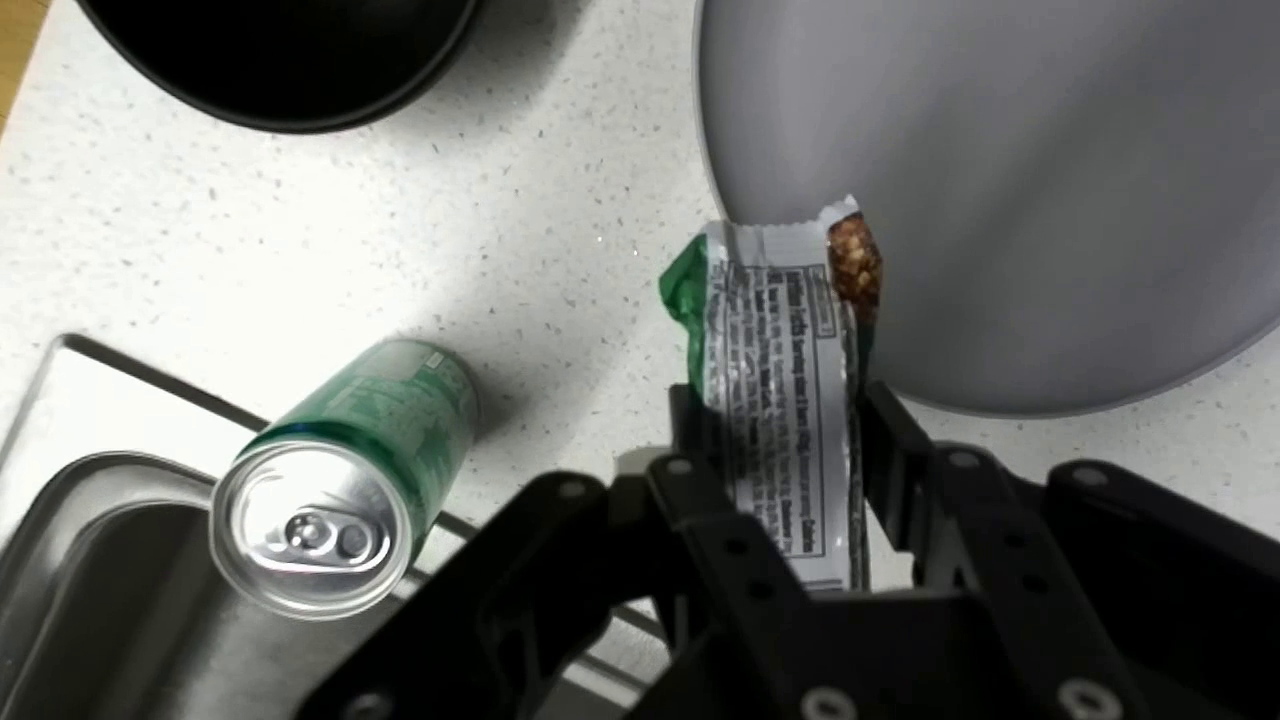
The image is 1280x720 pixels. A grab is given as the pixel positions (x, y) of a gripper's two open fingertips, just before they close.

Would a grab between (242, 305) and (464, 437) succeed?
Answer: No

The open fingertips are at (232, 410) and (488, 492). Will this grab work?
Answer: Yes

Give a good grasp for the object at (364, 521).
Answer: [[242, 403], [453, 555]]

